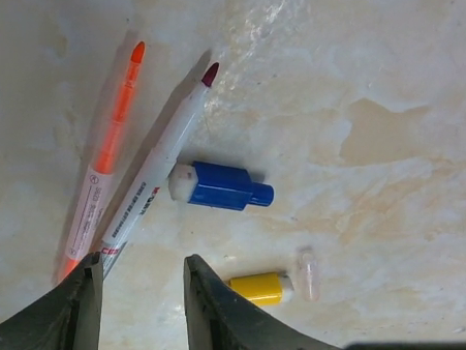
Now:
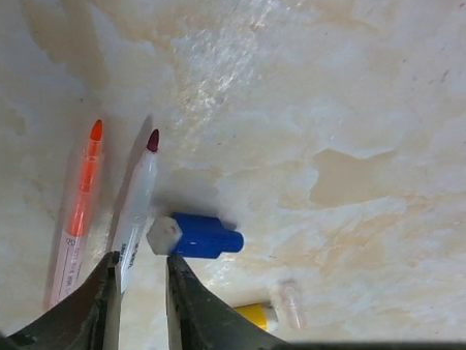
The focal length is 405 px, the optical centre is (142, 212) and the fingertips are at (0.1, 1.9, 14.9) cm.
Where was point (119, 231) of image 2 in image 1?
[146, 171]
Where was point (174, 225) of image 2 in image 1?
[191, 171]
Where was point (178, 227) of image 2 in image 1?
[195, 173]
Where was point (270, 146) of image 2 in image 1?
[308, 90]
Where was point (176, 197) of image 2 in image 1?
[204, 141]
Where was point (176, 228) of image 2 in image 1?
[192, 174]
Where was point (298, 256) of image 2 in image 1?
[319, 220]
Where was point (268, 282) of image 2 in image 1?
[286, 248]
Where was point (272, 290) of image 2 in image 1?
[289, 258]
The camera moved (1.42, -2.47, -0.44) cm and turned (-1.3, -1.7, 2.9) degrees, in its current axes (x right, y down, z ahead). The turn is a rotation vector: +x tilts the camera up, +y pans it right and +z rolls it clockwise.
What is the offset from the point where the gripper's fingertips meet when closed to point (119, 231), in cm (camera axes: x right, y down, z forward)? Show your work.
Same point in image 1: (146, 171)
Lens distortion: small
Corrected for the turn = (146, 171) rotated by (1.3, 1.7, -2.9) degrees = (156, 161)
Disparity in y = 161 − 231 = -70 px
Pixels from centre = 161 − 212 = -51 px
Depth = (focal length × move down − pixels from centre × move ahead) ÷ disparity = (405 × (-2.47) − (-51) × (-0.44)) ÷ (-70) = (-1000.35 − 22.44) ÷ (-70) = -1022.79 ÷ (-70) = 14.6 cm
Right of the camera = (x − centre x) × depth ÷ focal length = (119 − 142) × 14.6 ÷ 405 = -0.8 cm
Down from the camera = (y − centre y) × depth ÷ focal length = (231 − 212) × 14.6 ÷ 405 = 0.7 cm
Offset = (right, down, depth) − fingertips = (-0.8, 0.7, 14.6) − (0.1, 1.9, 14.9) = (-0.9, -1.2, -0.3) cm
Would the fingertips close on that exact spot? maybe
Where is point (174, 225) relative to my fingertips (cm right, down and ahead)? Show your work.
Same point in image 1: (191, 171)
Lens distortion: small
Corrected for the turn = (191, 171) rotated by (1.3, 1.7, -2.9) degrees = (201, 159)
Disparity in y = 159 − 225 = -66 px
Pixels from centre = 159 − 212 = -53 px
Depth = (focal length × move down − pixels from centre × move ahead) ÷ disparity = (405 × (-2.47) − (-53) × (-0.44)) ÷ (-66) = (-1000.35 − 23.32) ÷ (-66) = -1023.67 ÷ (-66) = 15.5 cm
Right of the camera = (x − centre x) × depth ÷ focal length = (174 − 142) × 15.5 ÷ 405 = 1.2 cm
Down from the camera = (y − centre y) × depth ÷ focal length = (225 − 212) × 15.5 ÷ 405 = 0.5 cm
Offset = (right, down, depth) − fingertips = (1.2, 0.5, 15.5) − (0.1, 1.9, 14.9) = (1.1, -1.4, 0.6) cm
Would the fingertips close on that exact spot? maybe
